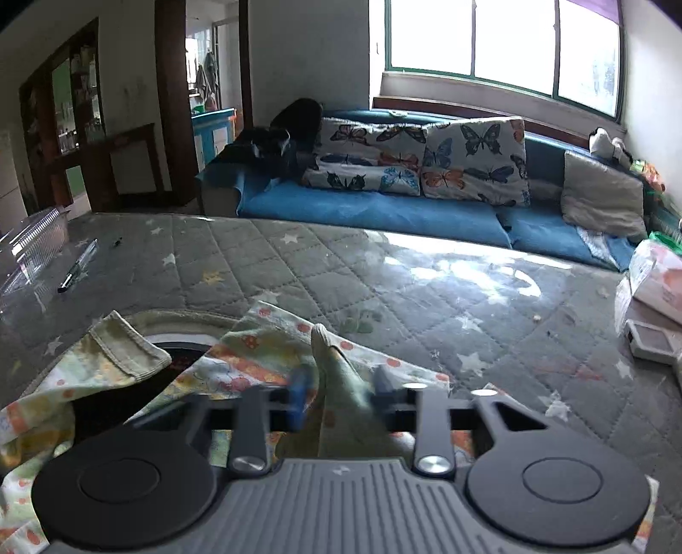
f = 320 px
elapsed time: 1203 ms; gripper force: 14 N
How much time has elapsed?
The elapsed time is 1203 ms.
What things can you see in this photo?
A sofa, cushions, a window, a table, a pen, patterned cloth and a black gripper.
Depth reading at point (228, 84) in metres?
3.25 metres
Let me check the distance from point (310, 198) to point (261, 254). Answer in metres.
1.10 metres
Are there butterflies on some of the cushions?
Yes, there are.
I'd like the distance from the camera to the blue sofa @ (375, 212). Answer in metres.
1.24 metres
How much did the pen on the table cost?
I can't tell the pen's price from a photo.
